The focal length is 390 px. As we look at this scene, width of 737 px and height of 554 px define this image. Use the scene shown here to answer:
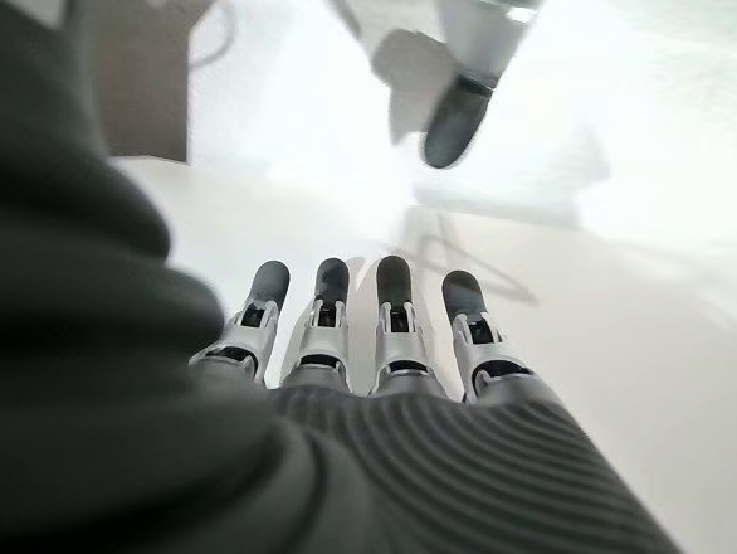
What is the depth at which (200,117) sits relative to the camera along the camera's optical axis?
57.8 cm

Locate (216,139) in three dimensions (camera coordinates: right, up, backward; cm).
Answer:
(-23.3, 21.2, -58.5)

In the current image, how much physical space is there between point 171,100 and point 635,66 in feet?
2.11

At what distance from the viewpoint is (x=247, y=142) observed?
583mm

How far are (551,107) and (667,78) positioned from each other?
140 mm

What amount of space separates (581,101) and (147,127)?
0.63 meters

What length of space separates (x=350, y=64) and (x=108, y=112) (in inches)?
15.03

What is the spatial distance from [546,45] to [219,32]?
0.45 metres

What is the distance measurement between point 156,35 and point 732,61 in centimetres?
77.0

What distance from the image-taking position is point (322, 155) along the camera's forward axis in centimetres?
58.6

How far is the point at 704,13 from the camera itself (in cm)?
51.5

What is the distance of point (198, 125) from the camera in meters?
0.58

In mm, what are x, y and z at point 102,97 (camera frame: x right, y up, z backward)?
(-409, 276, -578)

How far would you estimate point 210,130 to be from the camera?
1.910 ft

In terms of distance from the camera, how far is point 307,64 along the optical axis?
0.54m

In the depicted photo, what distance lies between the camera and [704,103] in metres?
0.56

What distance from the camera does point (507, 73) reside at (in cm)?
54.9

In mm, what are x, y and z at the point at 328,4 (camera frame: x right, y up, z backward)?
(-53, 361, -511)
